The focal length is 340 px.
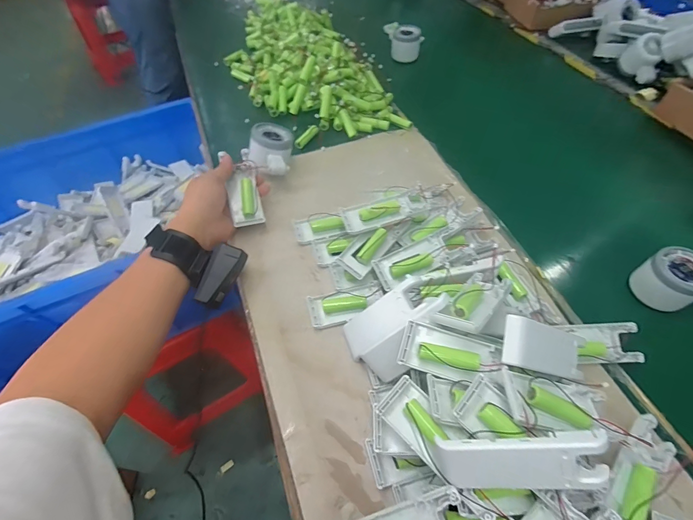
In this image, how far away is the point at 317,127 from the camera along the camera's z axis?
0.568 m

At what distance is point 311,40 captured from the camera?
24.48 inches

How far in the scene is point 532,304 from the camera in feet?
1.247

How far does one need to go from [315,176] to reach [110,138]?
0.501m

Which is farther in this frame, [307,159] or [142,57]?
[142,57]

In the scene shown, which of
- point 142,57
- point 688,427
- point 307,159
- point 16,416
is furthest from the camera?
point 142,57

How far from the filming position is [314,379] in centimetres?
34.3

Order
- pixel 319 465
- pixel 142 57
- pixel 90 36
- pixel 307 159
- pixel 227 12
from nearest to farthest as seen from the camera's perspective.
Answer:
pixel 319 465 < pixel 307 159 < pixel 227 12 < pixel 142 57 < pixel 90 36

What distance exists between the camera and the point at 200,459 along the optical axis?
3.208 ft

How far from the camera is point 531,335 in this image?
0.267 meters

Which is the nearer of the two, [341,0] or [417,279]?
[417,279]

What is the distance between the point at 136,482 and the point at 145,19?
1503 millimetres

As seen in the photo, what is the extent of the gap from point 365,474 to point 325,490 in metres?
0.037

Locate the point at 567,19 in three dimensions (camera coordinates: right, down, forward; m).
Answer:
(0.507, -0.551, 0.781)

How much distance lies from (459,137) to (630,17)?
53.0 cm

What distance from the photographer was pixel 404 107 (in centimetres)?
126.4

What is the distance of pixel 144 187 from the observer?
0.736 meters

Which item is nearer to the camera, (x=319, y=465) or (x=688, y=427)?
(x=319, y=465)

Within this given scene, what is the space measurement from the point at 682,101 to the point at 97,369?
89.4cm

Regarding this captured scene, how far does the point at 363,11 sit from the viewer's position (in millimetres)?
2065

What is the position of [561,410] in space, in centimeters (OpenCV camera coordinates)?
(15.6, 10.9, 24.7)

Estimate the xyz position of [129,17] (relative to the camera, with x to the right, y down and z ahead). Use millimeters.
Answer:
(-758, -849, 1190)

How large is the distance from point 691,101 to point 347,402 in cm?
73.4
